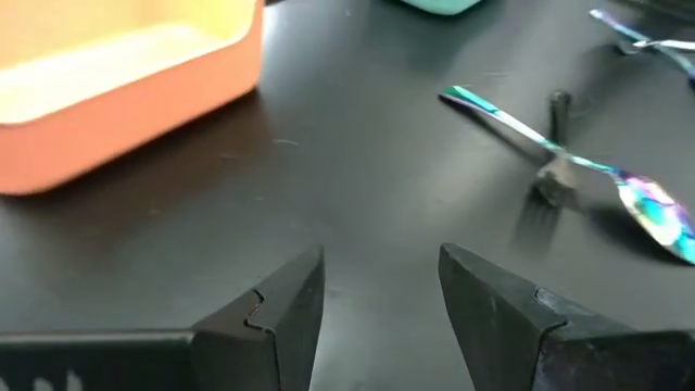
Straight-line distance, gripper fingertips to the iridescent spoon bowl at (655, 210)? 7.6 inches
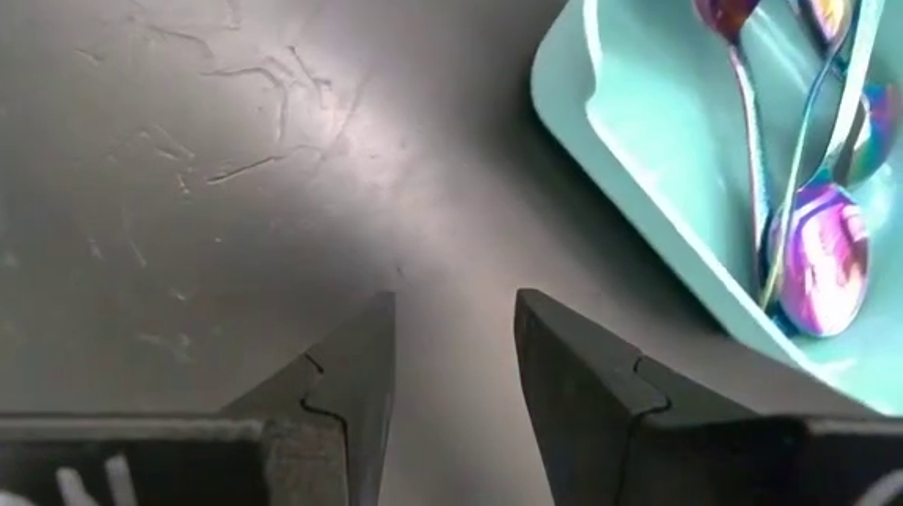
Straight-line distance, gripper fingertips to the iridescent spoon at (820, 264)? 7.9 inches
